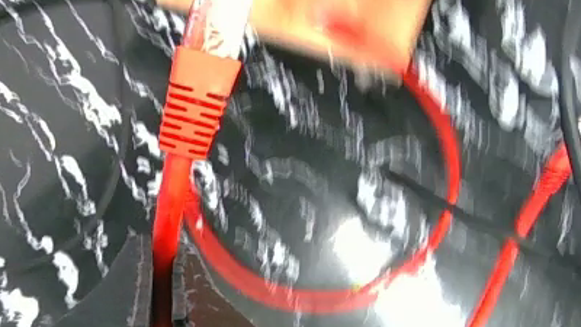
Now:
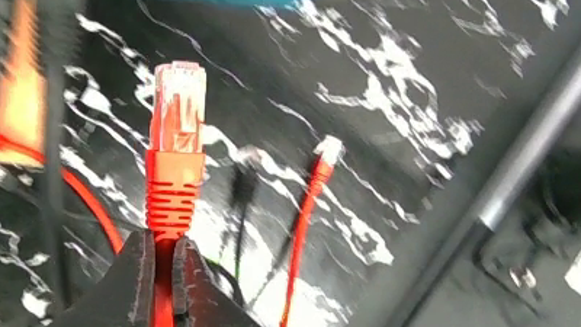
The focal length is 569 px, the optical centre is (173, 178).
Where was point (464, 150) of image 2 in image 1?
out of view
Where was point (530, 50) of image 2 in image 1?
out of view
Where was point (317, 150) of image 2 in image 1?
out of view
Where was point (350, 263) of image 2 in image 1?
out of view
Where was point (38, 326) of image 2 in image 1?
on the gripper
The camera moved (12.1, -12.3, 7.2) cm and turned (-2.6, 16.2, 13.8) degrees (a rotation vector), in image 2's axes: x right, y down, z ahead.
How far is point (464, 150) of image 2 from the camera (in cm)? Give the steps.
Match in image 1: out of view, so can't triangulate
Estimated depth ≈ 45.8 cm
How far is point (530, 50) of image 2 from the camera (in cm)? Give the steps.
Match in image 1: out of view, so can't triangulate
Estimated depth ≈ 47.2 cm
